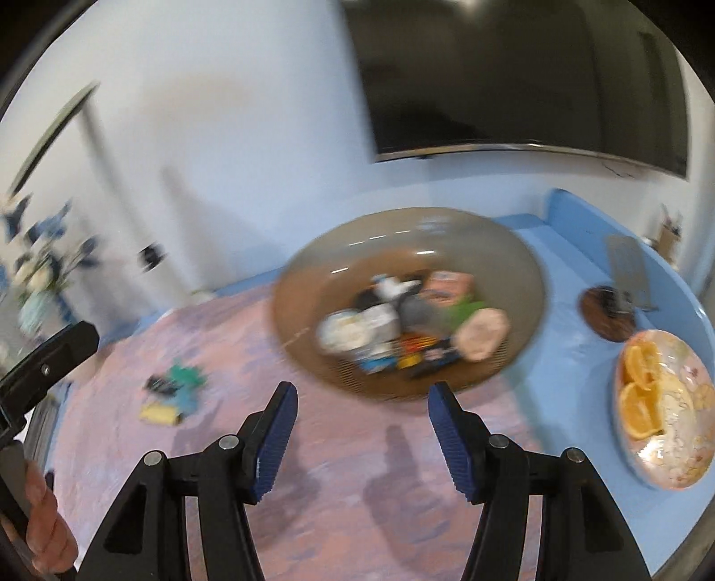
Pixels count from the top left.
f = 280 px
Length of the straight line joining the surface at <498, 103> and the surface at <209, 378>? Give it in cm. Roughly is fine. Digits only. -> 50
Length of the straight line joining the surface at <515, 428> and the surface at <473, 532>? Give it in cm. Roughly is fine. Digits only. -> 9
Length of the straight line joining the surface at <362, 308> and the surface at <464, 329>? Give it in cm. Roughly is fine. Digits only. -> 11
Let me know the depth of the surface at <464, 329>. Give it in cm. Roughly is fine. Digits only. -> 24
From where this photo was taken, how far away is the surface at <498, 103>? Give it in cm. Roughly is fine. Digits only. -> 23
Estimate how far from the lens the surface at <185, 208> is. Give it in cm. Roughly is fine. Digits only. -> 36
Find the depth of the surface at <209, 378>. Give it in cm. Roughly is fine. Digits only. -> 30
